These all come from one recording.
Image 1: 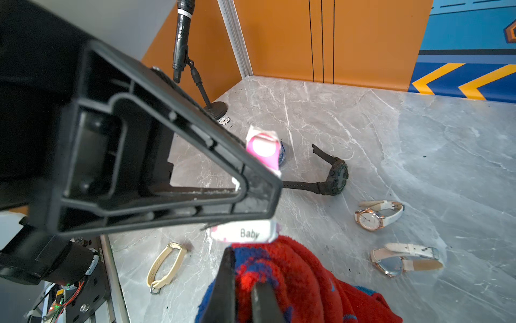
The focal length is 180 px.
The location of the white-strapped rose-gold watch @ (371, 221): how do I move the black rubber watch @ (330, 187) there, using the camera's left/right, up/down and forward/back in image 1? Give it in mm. Right 46 mm; down 41 mm; back 34 mm.
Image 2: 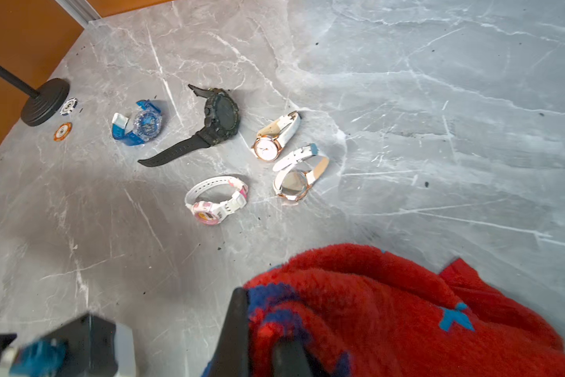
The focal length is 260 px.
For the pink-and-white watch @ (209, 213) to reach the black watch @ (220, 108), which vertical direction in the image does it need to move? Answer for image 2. Up.
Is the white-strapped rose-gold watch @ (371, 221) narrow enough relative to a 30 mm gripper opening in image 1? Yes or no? No.
